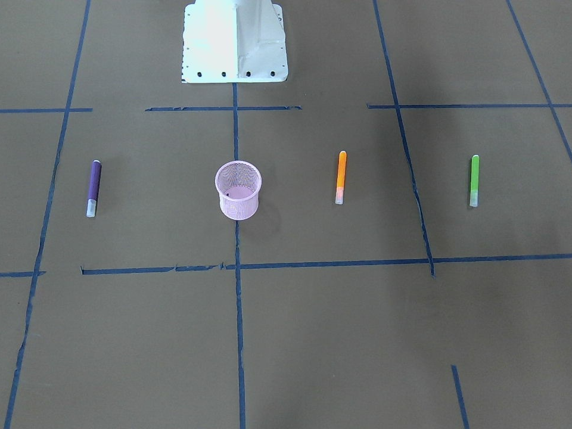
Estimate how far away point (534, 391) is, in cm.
75.9
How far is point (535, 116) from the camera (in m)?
1.023
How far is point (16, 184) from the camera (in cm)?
88.7
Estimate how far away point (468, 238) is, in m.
0.882
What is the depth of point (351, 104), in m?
1.016
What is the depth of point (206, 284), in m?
0.818
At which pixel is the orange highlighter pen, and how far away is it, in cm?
(341, 177), 92.0 cm
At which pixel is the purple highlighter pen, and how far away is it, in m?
(96, 171), 0.899 m
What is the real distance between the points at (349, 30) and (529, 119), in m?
0.513
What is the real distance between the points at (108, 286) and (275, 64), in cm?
66.7
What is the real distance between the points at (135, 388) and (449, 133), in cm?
88.9
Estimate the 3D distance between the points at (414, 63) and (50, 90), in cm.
92.4
